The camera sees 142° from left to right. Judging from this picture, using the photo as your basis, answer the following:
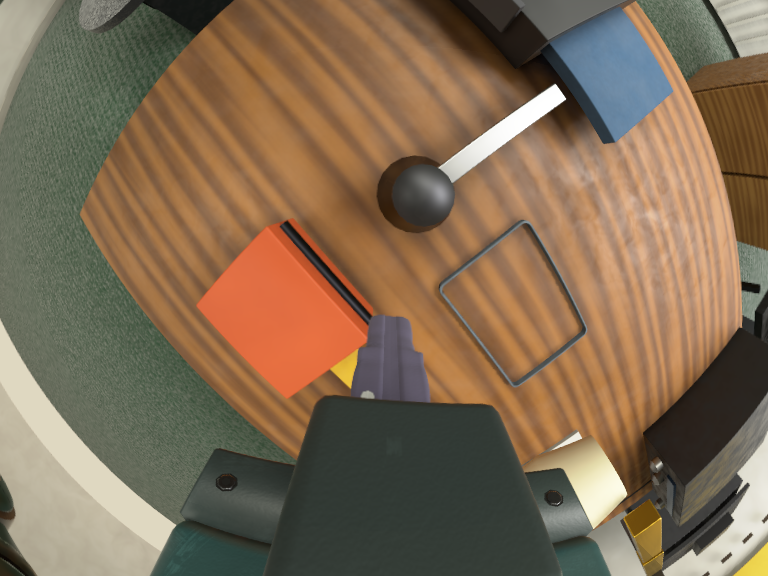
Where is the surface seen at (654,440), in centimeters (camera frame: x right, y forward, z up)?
(58.4, 42.7, -32.9)

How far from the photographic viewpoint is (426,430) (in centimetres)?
4.1

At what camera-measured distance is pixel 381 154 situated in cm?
32.4

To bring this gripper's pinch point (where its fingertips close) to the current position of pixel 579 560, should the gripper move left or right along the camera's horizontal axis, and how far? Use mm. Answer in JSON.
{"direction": "right", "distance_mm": 32}

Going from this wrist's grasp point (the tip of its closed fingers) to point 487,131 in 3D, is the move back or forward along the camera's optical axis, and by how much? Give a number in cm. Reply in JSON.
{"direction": "forward", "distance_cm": 9.8}

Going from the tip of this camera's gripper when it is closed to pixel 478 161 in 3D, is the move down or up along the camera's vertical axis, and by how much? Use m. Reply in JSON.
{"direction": "up", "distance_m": 0.146}

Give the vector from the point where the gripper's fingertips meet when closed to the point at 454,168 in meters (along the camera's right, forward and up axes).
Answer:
(0.065, 0.110, 0.138)

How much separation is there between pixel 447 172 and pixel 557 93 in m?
0.158

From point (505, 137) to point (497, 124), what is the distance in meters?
0.015

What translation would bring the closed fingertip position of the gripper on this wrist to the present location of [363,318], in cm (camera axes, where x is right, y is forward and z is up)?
(-2.3, 13.6, -0.7)

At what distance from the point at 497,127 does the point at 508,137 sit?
1.5cm

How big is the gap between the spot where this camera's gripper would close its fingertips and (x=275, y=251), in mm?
145

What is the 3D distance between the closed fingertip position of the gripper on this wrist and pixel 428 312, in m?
0.221

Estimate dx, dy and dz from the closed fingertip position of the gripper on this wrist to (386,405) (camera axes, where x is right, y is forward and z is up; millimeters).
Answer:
(-2, -121, 4)

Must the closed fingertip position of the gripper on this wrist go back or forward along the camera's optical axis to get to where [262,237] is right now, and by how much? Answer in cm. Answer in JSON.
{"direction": "forward", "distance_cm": 8.8}

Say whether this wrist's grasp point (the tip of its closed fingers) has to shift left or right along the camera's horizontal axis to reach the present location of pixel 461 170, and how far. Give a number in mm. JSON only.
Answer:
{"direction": "right", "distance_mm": 72}

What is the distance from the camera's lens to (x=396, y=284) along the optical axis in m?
0.371

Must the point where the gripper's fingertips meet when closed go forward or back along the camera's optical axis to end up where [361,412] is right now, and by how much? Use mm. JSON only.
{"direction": "back", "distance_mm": 123}

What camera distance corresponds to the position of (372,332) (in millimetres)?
144

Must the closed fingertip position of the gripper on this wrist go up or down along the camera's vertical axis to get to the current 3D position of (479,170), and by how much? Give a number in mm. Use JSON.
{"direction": "up", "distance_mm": 158}
